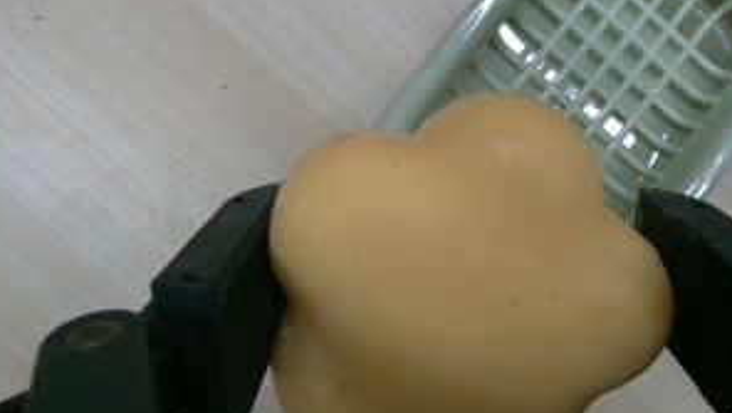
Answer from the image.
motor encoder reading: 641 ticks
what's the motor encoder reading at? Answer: the motor encoder reads 641 ticks.
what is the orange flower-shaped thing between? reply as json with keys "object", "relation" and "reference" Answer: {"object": "orange flower-shaped thing", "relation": "between", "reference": "black gripper fingers"}
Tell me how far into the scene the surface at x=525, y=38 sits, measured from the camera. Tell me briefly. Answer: About 160 millimeters.
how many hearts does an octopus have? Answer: three hearts
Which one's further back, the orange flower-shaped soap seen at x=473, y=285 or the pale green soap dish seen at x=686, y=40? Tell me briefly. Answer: My answer is the pale green soap dish.
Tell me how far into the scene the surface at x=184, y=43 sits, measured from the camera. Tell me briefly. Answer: Roughly 170 millimeters from the viewpoint.
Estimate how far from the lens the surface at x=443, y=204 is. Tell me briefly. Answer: About 74 millimeters from the camera.
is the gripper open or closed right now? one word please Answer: open
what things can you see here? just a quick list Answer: flower-shaped soap, pale green dish, black gripper fingers, light wood-look surface
